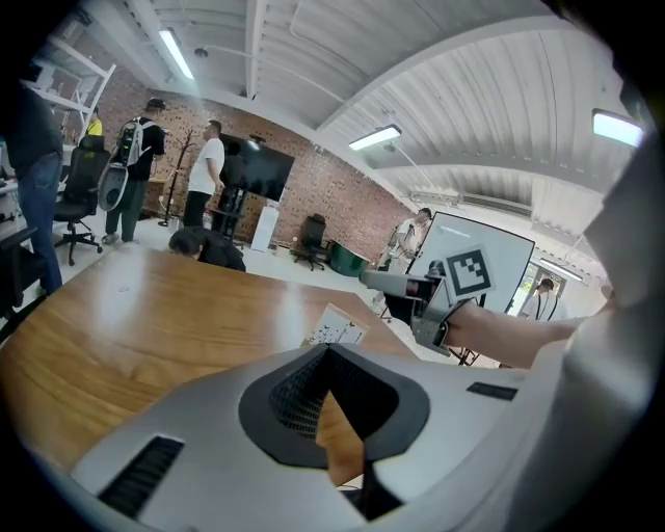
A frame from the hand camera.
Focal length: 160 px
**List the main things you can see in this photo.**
wooden table, gripper, people, office chairs, TV screen, whiteboard, brick wall, ceiling lights

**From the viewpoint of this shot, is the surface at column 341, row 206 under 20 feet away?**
Yes

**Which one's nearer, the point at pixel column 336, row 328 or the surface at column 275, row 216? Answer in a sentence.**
The point at pixel column 336, row 328 is nearer.

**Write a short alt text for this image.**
A gripper's fisheye view of a wooden table in a busy brick-walled workspace.

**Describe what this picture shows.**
A wide-angle view from a gripper over a wooden table shows a person's arm with a device bearing a black-and-white square marker, with several people, chairs, a large screen and a whiteboard in a brick-walled room behind.

